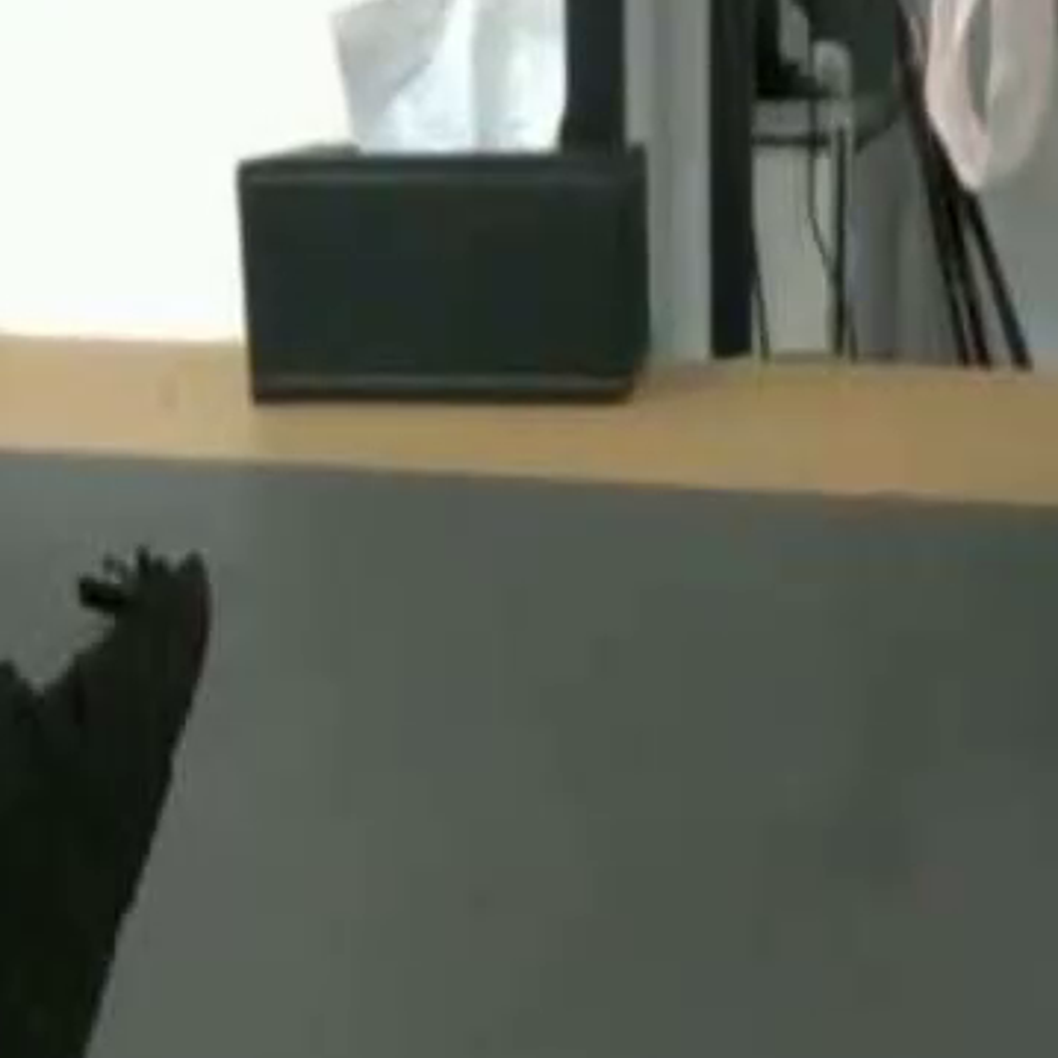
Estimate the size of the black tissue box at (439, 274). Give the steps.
Physical span ≈ 21.0 cm
Edge pixels: (246, 274), (646, 274)
Span in pixels = 646 - 246 = 400 px
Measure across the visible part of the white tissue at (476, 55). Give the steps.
Physical span ≈ 12.0 cm
Edge pixels: (341, 60), (565, 53)
Span in pixels = sqrt((565 - 341)^2 + (60 - 53)^2) = 224 px
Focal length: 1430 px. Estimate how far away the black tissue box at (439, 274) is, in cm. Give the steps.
Distance from the camera = focal length * physical span / span in pixels = 1430 * 21.0 / 400 = 75.1 cm
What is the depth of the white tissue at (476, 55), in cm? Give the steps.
Distance from the camera = focal length * physical span / span in pixels = 1430 * 12.0 / 224 = 76.6 cm
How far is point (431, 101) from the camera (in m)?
0.773
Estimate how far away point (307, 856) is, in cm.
34.8
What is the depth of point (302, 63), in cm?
88.7
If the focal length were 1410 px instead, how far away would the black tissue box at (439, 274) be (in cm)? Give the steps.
Distance from the camera = focal length * physical span / span in pixels = 1410 * 21.0 / 400 = 74.0 cm
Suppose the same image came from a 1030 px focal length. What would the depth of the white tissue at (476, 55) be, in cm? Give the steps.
Distance from the camera = focal length * physical span / span in pixels = 1030 * 12.0 / 224 = 55.2 cm
